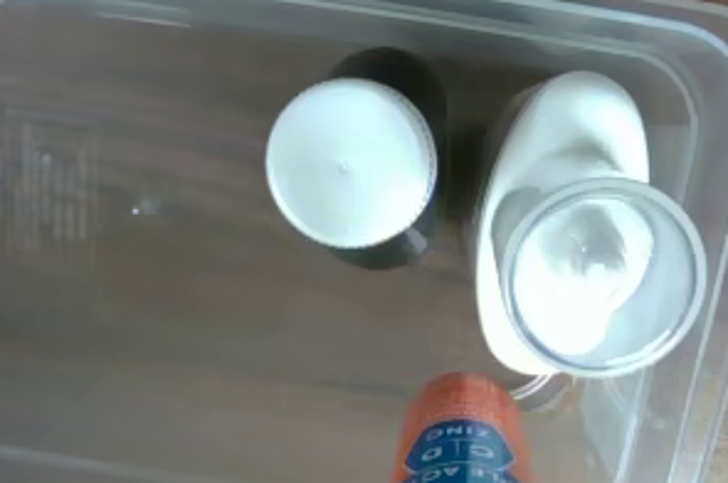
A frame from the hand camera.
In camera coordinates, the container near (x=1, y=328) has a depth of 27.9 cm.
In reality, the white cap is 3.0 cm wide.
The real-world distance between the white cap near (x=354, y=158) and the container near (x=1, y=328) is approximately 19.4 cm.
